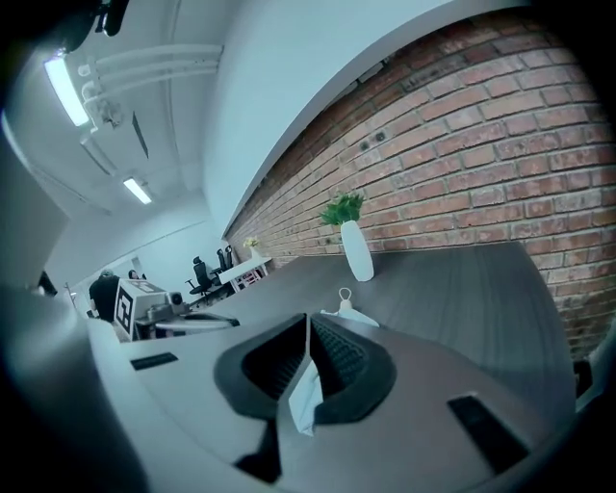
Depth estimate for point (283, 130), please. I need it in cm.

57.0 cm

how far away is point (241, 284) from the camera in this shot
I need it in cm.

158.6 cm

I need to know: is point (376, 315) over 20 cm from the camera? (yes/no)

yes

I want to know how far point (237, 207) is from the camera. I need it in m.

1.544 m

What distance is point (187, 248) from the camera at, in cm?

336.1 cm

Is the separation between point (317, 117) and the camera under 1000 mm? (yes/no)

yes

